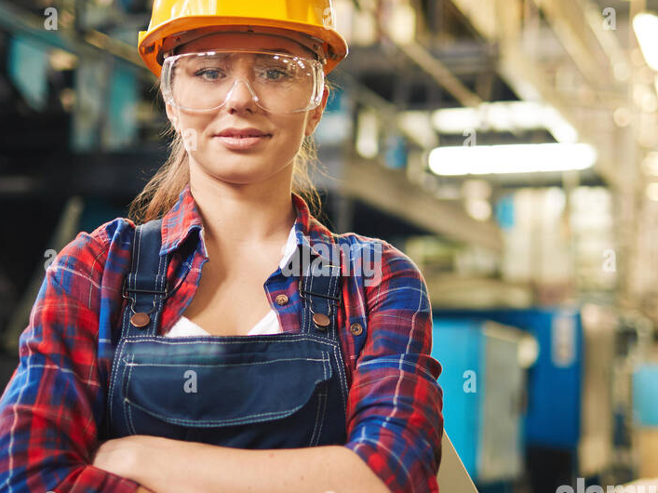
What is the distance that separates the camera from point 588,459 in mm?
6466

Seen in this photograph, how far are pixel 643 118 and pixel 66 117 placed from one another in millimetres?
9382

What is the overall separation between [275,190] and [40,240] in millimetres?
4274

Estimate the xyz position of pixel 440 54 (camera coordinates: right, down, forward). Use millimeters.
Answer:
(841, -1440, 6638)

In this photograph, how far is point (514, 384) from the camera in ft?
15.3

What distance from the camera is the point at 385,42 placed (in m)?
5.29

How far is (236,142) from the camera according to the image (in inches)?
53.2

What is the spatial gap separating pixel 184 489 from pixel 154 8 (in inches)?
30.3

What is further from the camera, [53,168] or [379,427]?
[53,168]

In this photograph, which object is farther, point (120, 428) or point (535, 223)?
point (535, 223)

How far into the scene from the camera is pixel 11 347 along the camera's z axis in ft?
14.8

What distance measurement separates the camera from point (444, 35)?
8.12 m

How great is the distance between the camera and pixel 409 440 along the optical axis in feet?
4.14

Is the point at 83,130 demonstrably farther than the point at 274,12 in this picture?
Yes

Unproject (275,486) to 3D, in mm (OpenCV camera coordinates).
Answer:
(-74, 337, 1195)

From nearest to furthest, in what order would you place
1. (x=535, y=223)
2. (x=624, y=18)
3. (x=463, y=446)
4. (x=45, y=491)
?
(x=45, y=491)
(x=463, y=446)
(x=535, y=223)
(x=624, y=18)

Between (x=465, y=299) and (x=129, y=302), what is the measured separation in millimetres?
6466

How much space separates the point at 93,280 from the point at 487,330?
3.04 metres

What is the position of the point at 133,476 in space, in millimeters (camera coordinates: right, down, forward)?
(-278, 327, 1213)

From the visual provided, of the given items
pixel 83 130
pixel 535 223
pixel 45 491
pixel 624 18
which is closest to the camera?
pixel 45 491

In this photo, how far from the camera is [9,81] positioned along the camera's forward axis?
4.78 meters

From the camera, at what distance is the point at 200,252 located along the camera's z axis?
1399mm

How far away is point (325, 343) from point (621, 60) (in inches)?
448
